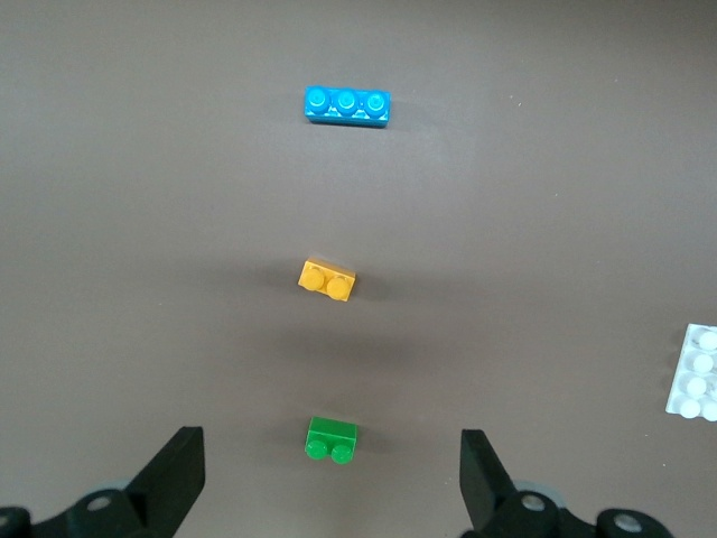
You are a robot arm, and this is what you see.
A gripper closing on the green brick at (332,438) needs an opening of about 4.6 cm.
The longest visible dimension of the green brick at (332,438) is 6.5 cm.
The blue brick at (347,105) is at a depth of 47.5 cm.
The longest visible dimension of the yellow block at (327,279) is 6.3 cm.
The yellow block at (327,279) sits 51.9 cm from the camera.
